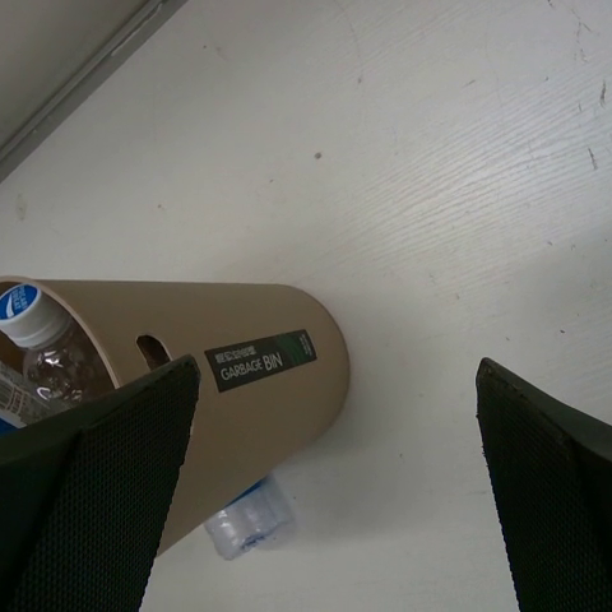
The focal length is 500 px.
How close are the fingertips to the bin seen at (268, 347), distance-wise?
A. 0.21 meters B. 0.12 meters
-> A. 0.21 meters
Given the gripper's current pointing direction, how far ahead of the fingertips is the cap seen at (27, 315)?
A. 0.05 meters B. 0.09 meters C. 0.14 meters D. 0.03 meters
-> B. 0.09 meters
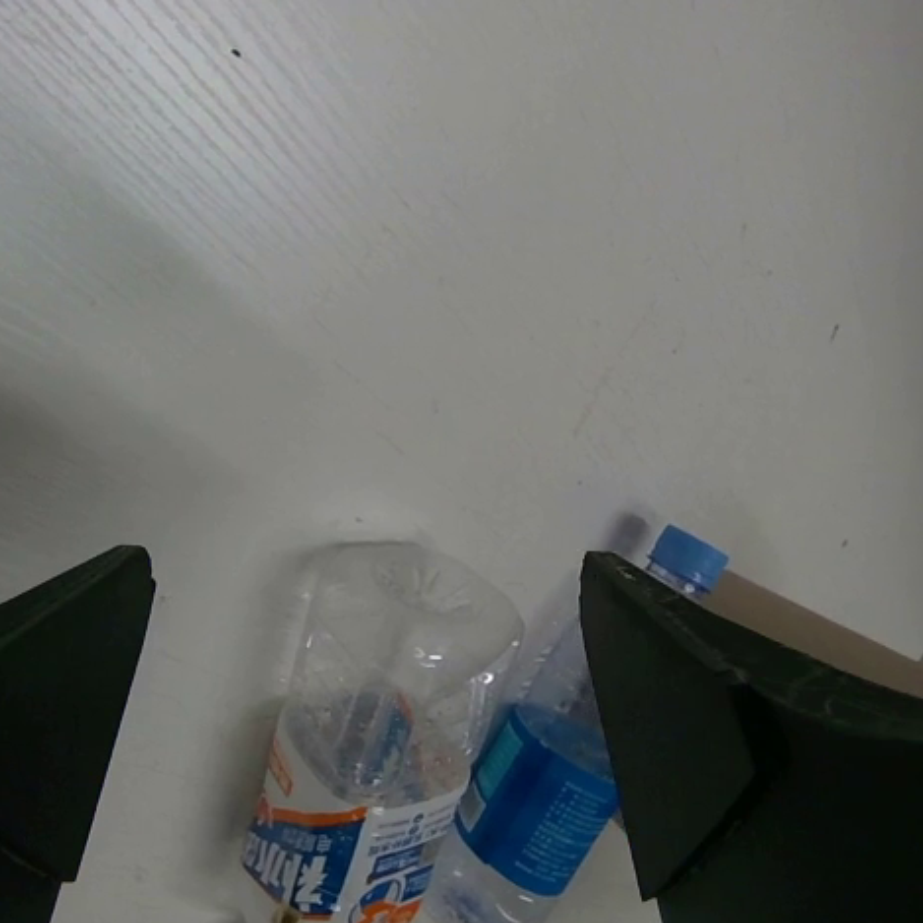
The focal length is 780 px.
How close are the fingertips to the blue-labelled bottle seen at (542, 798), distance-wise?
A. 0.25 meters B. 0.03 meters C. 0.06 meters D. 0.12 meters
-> A. 0.25 meters
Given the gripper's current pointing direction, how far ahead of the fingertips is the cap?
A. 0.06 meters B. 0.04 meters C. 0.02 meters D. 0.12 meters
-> D. 0.12 meters
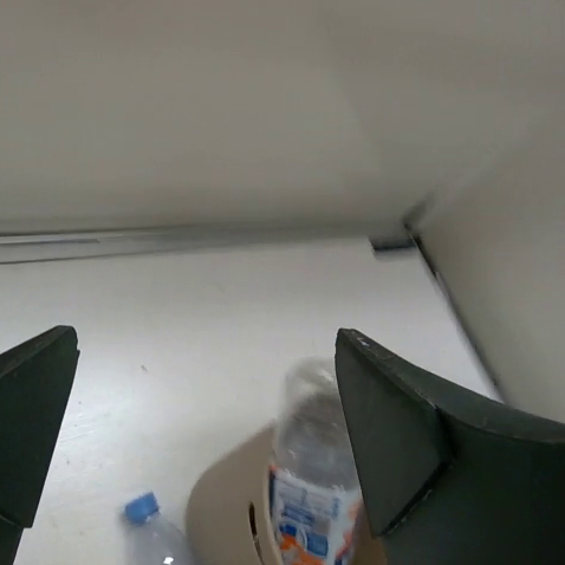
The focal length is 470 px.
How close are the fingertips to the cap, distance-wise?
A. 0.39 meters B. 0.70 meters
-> A. 0.39 meters
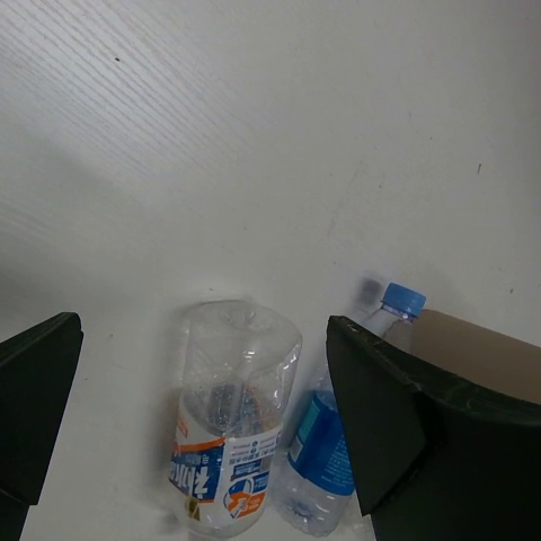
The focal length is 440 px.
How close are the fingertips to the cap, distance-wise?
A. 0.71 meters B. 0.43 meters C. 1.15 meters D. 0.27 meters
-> D. 0.27 meters
